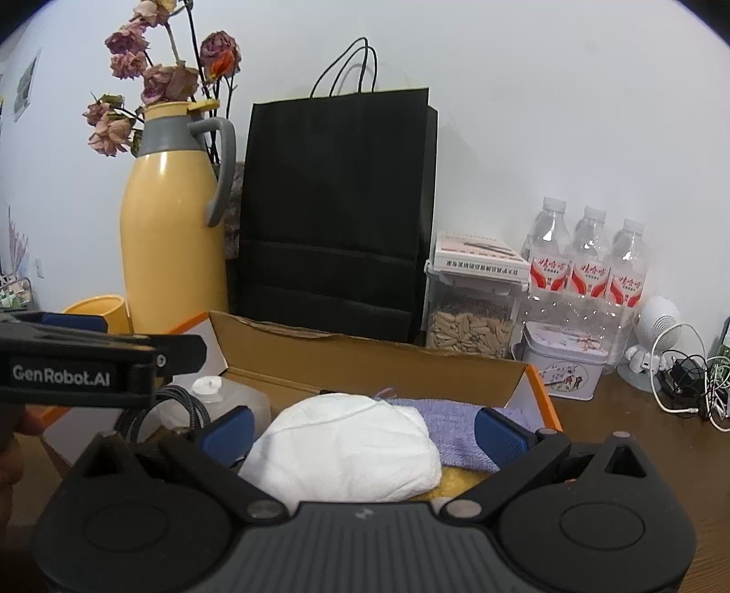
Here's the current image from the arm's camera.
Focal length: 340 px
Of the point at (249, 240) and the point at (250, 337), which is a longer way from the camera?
the point at (249, 240)
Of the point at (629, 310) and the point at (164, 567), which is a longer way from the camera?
the point at (629, 310)
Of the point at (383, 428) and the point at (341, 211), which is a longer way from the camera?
the point at (341, 211)
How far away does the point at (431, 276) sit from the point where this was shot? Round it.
approximately 0.37 m
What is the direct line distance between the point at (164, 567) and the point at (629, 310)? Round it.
approximately 0.51 m
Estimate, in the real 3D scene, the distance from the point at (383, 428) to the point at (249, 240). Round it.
approximately 0.36 m
